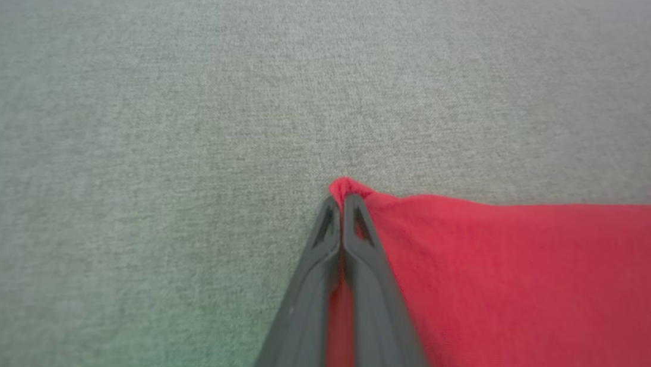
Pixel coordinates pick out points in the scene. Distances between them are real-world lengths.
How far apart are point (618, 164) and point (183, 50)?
19.3 cm

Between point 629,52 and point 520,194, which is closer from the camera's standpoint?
point 520,194

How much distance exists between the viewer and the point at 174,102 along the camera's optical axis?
0.11 meters

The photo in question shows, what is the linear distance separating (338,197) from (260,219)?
0.03 m

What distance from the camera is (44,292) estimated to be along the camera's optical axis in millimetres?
83

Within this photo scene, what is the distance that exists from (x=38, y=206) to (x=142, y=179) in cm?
3.4

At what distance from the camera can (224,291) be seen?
0.09m

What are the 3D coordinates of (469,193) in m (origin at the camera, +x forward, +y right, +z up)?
(0.102, 0.052, -0.003)

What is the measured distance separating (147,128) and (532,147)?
0.487 feet

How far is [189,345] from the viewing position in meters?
0.08

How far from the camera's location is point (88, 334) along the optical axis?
3.12 inches

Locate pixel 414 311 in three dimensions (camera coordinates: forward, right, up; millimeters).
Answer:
(87, 28, -40)

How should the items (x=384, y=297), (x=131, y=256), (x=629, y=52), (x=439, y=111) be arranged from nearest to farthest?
(x=384, y=297) < (x=131, y=256) < (x=439, y=111) < (x=629, y=52)

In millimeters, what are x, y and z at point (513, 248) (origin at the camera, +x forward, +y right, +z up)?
(96, 66, -23)

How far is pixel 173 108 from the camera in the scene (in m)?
0.11

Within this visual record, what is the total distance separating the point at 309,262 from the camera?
77 millimetres

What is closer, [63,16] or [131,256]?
[131,256]

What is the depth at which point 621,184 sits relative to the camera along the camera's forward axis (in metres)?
0.11

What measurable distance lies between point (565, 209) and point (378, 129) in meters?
0.08

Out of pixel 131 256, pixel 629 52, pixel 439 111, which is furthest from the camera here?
pixel 629 52

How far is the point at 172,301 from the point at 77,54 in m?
0.12

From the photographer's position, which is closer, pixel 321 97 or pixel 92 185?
pixel 92 185

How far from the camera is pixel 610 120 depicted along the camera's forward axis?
0.404ft
